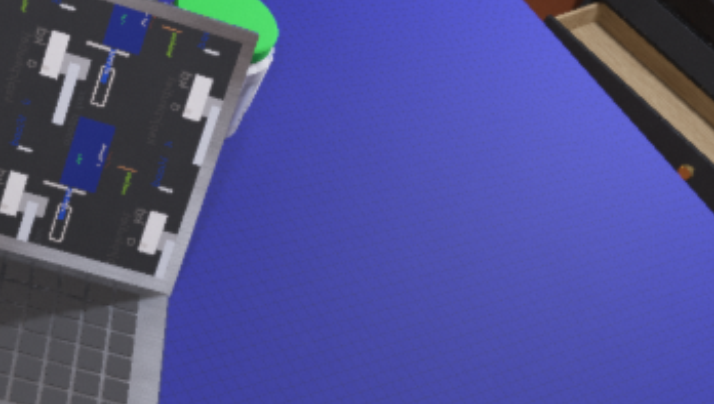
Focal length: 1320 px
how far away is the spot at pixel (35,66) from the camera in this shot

83 cm, roughly.

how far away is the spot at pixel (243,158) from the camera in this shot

104 cm, roughly.

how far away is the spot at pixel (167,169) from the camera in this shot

87 cm, roughly.

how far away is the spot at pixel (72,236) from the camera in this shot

87 cm, roughly.

